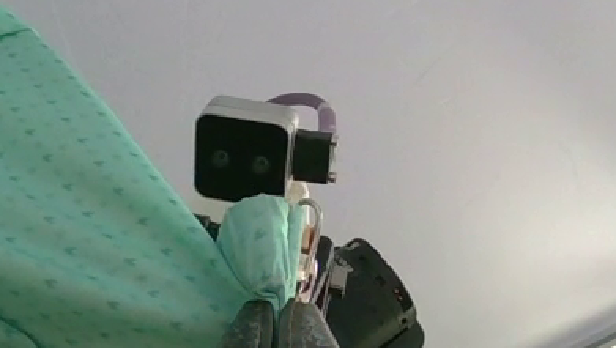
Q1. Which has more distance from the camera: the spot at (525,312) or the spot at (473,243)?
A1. spot at (525,312)

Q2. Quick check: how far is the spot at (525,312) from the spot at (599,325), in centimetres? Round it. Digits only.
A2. 17

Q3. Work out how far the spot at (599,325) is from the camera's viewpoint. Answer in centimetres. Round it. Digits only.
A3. 95

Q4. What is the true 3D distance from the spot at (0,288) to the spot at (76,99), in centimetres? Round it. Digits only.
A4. 6

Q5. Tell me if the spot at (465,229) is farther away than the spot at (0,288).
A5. yes

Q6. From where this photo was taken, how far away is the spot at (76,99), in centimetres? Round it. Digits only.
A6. 20

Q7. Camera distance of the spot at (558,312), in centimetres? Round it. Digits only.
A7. 88

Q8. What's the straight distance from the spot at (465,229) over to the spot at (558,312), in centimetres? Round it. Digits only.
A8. 26

